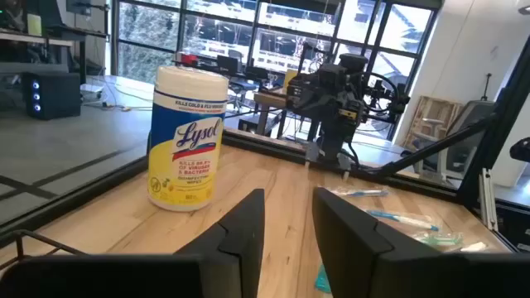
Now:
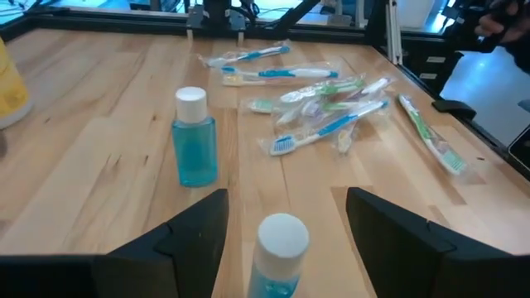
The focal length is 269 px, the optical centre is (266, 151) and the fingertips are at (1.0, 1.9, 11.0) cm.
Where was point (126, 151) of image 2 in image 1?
[273, 248]
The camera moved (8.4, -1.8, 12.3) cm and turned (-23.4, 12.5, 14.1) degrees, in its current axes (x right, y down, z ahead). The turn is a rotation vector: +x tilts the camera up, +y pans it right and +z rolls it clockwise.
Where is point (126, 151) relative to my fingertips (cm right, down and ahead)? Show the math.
Match in image 1: (273, 248)
Lens distortion: small
With the camera's turn undone = (273, 248) rotated by (23.4, -12.5, -14.1) degrees = (224, 138)
Disparity in x = 224 - 126 = 98 px
Pixels from centre = 224 - 266 = -42 px
Depth = (focal length × move right - pixels from centre × move ahead) / disparity = (269 × 8.4 - (-42) × 12.3) / 98 = (2259.6 - (-516.6)) / 98 = 2776.2 / 98 = 28.3 cm
Right of the camera = (x - centre x) × depth / focal length = (126 - 266) × 28.3 / 269 = -14.7 cm
Down from the camera = (y - centre y) × depth / focal length = (151 - 151) × 28.3 / 269 = 0.0 cm
Offset = (right, down, depth) - fingertips = (-14.7, 0.0, 28.3) - (1.0, 1.9, 11.0) = (-15.7, -1.9, 17.3) cm
Between the fingers? no
